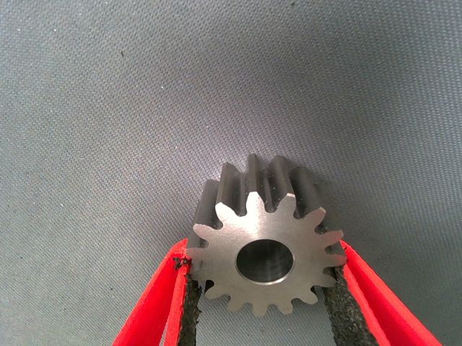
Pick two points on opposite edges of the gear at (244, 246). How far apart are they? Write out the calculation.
Physical span ≈ 3.9 cm
Endpoints: (192, 276), (320, 205)
Apparent span = √((320 − 192)² + (276 − 205)²) = 146 px
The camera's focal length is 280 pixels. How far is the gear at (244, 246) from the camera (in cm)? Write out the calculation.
Depth = focal length × physical span ÷ apparent span = 280 × 3.9 ÷ 146 = 7.5 cm
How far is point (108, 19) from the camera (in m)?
0.071
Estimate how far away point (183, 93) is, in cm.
7.9
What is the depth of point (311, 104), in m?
0.079
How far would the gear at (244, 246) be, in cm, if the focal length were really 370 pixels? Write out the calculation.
Depth = focal length × physical span ÷ apparent span = 370 × 3.9 ÷ 146 = 9.9 cm
